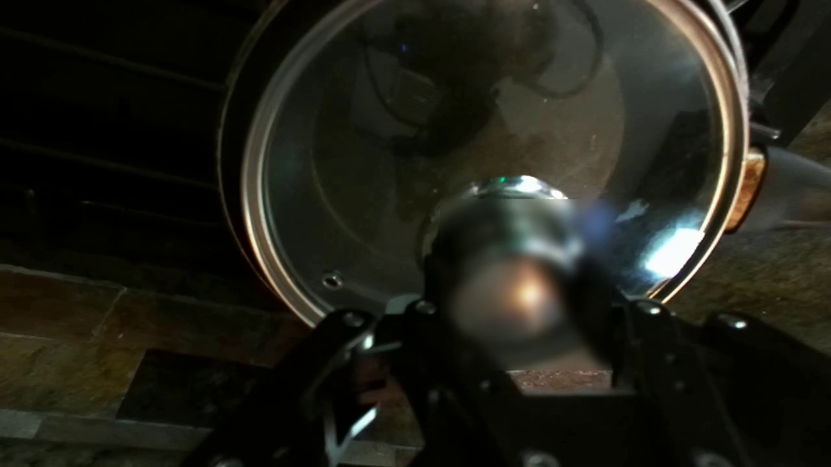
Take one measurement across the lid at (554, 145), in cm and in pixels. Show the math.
Actual span: about 17.3 cm
Endpoints: (243, 166), (746, 133)
Apparent span = sqrt((746 - 243)^2 + (166 - 133)^2) = 504 px
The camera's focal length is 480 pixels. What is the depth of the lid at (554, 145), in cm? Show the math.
Depth = focal length * actual span / apparent span = 480 * 17.3 / 504 = 16.5 cm
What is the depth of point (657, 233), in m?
0.193
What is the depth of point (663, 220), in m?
0.191
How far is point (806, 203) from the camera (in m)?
0.191
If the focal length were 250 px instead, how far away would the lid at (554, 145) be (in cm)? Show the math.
Depth = focal length * actual span / apparent span = 250 * 17.3 / 504 = 8.6 cm
